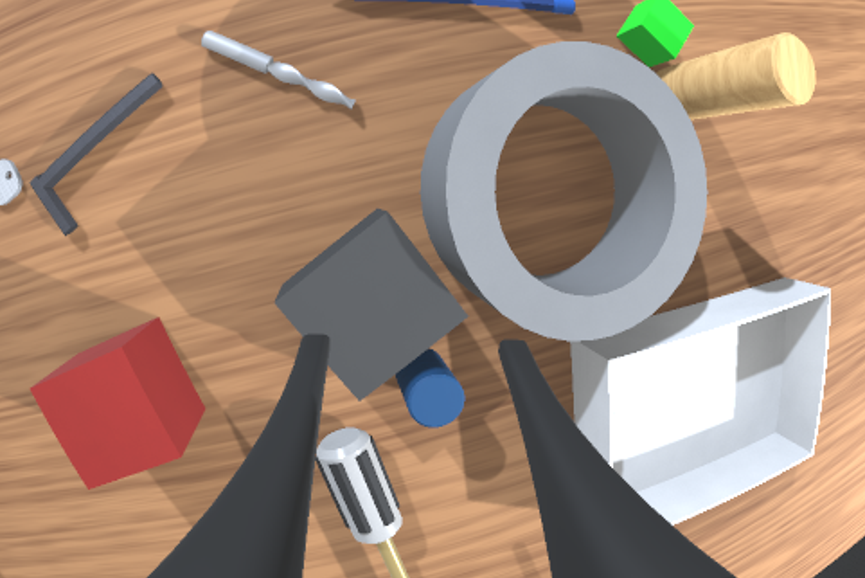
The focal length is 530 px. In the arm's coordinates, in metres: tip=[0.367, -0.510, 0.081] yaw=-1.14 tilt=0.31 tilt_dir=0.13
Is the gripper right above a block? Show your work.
Block: at (371, 303)
Where the gripper would land: (380, 285)
Offset right in the image ≈ -0.003 m
Offset up in the image ≈ -0.006 m
Image right, in the arm's axes = (cos(yaw), sin(yaw)) = (cos(-1.14), sin(-1.14)) = (0.418, -0.909)
Image up, in the arm's axes = (-sin(yaw), cos(yaw)) = (0.909, 0.418)
Move = offset right × image right + offset up × image up = -0.003 × (0.418, -0.909) + (-0.006) × (0.909, 0.418) = (-0.007, 0.000) m
New position = tip + move = (0.367, -0.510) + (-0.007, 0.000) = (0.360, -0.510) m
Length of the move = √((-0.007)² + 0.000²) = 0.007 m
Lined up (within 0.02 m)? 0.007 < 0.02, so yes
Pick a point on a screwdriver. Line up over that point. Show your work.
Screwdriver: at (365, 499)
Where the gripper would land: (380, 285)
Offset right in the image ≈ -0.001 m
Offset up in the image ≈ -0.095 m
Image right, in the arm's axes = (cos(yaw), sin(yaw)) = (cos(-1.14), sin(-1.14)) = (0.418, -0.909)
Image up, in the arm's axes = (-sin(yaw), cos(yaw)) = (0.909, 0.418)
Move = offset right × image right + offset up × image up = -0.001 × (0.418, -0.909) + (-0.095) × (0.909, 0.418) = (-0.087, -0.039) m
New position = tip + move = (0.367, -0.510) + (-0.087, -0.039) = (0.280, -0.549) m
Length of the move = √((-0.087)² + (-0.039)²) = 0.095 m
Already lined up (within 0.02 m)? 0.095 ≥ 0.02, so no
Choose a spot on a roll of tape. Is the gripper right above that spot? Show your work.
Roll of tape: at (642, 198)
Where the gripper would land: (380, 285)
Offset right in the image ≈ 0.112 m
Offset up in the image ≈ 0.036 m
Image right, in the arm's axes = (cos(yaw), sin(yaw)) = (cos(-1.14), sin(-1.14)) = (0.418, -0.909)
Image up, in the arm's axes = (-sin(yaw), cos(yaw)) = (0.909, 0.418)
Move = offset right × image right + offset up × image up = 0.112 × (0.418, -0.909) + 0.036 × (0.909, 0.418) = (0.080, -0.087) m
New position = tip + move = (0.367, -0.510) + (0.080, -0.087) = (0.447, -0.597) m
Length of the move = √(0.080² + (-0.087)²) = 0.118 m
Lined up (within 0.02 m)? 0.118 ≥ 0.02, so no
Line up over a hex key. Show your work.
Hex key: at (85, 148)
Where the gripper would land: (380, 285)
Offset right in the image ≈ -0.124 m
Offset up in the image ≈ 0.049 m
Image right, in the arm's axes = (cos(yaw), sin(yaw)) = (cos(-1.14), sin(-1.14)) = (0.418, -0.909)
Image up, in the arm's axes = (-sin(yaw), cos(yaw)) = (0.909, 0.418)
Move = offset right × image right + offset up × image up = -0.124 × (0.418, -0.909) + 0.049 × (0.909, 0.418) = (-0.007, 0.133) m
New position = tip + move = (0.367, -0.510) + (-0.007, 0.133) = (0.360, -0.377) m
Length of the move = √((-0.007)² + 0.133²) = 0.133 m
Already lined up (within 0.02 m)? 0.133 ≥ 0.02, so no
